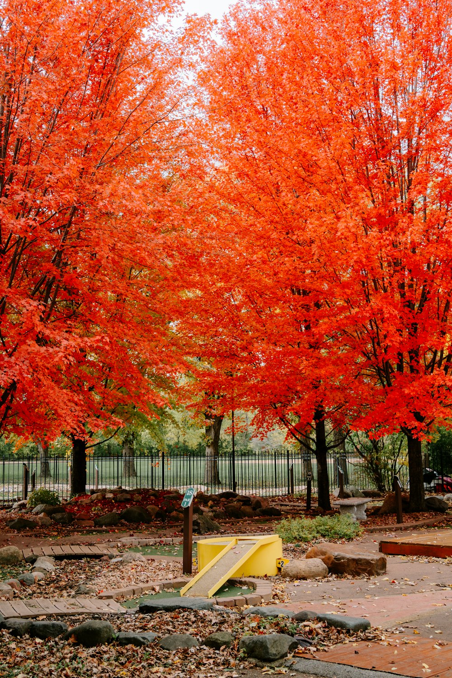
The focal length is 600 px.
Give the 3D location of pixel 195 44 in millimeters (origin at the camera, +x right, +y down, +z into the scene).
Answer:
(-543, -5169, 10484)

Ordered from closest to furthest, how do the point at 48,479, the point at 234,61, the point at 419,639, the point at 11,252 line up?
the point at 419,639, the point at 11,252, the point at 234,61, the point at 48,479

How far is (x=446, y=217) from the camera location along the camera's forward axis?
430 inches

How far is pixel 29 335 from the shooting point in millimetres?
7418

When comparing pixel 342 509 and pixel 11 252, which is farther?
pixel 342 509

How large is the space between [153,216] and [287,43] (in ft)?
18.4

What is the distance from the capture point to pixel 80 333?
10039mm

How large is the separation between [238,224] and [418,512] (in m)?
8.12

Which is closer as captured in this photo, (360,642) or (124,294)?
(360,642)

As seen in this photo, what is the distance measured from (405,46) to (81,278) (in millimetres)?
8049

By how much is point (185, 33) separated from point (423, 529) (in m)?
10.5

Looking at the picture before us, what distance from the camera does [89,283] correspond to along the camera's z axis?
9.70 meters

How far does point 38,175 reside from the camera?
7.52 m

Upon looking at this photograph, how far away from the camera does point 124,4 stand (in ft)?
28.5

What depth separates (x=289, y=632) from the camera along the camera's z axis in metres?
5.05

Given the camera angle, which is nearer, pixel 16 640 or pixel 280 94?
pixel 16 640

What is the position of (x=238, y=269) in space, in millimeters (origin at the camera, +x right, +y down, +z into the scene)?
(268, -1442, 12414)

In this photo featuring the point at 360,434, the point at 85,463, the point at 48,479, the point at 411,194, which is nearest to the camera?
the point at 411,194

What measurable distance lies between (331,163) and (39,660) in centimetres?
953

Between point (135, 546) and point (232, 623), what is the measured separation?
5996 millimetres

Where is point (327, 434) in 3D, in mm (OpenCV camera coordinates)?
(2970, 2798, 17484)

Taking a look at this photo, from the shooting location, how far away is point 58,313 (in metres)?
10.7

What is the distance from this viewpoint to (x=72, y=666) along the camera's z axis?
4.52 meters
